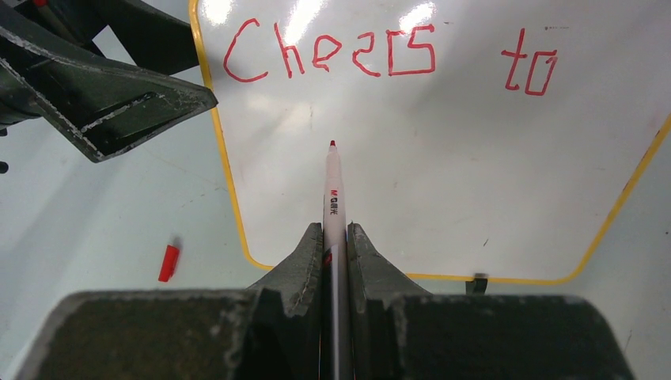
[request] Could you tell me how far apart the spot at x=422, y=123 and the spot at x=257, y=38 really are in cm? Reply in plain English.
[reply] Roughly 13.6 cm.
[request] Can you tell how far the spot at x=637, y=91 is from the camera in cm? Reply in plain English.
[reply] Around 23.9 cm.
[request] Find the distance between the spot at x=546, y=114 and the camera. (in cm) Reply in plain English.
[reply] About 25.3 cm from the camera.
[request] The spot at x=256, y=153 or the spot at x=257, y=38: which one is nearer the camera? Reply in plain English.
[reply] Should be the spot at x=257, y=38.
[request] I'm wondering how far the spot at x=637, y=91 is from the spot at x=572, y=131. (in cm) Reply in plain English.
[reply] It comes to 4.5 cm.
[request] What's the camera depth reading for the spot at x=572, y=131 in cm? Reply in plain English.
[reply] It's 25.9 cm away.
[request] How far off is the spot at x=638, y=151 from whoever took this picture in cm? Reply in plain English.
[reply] Around 26.4 cm.
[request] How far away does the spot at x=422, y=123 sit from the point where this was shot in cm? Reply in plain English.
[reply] 26.5 cm.
